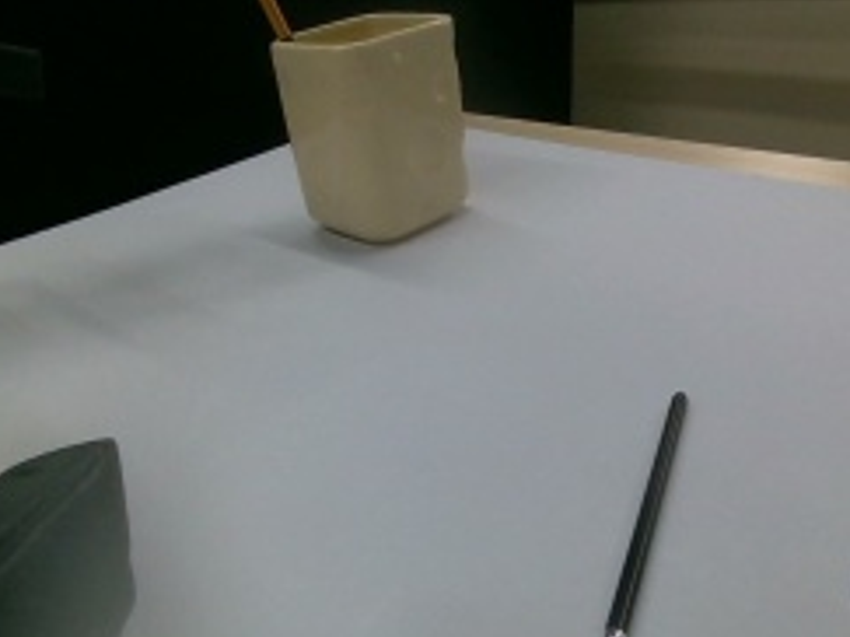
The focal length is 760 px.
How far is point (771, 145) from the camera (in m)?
1.449
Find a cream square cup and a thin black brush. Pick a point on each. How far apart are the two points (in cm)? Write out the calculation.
Cream square cup: pixel (372, 127), depth ≈ 40.1 cm
Thin black brush: pixel (627, 593), depth ≈ 20.9 cm
Offset across the image ≈ 21.7 cm
Depth offset = 40.1 − 20.9 = 19.2 cm
Distance = √(offset across the image² + depth offset²) = √(21.7² + 19.2²) = 29.0 cm
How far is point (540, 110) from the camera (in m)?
1.427
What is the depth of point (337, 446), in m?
0.290
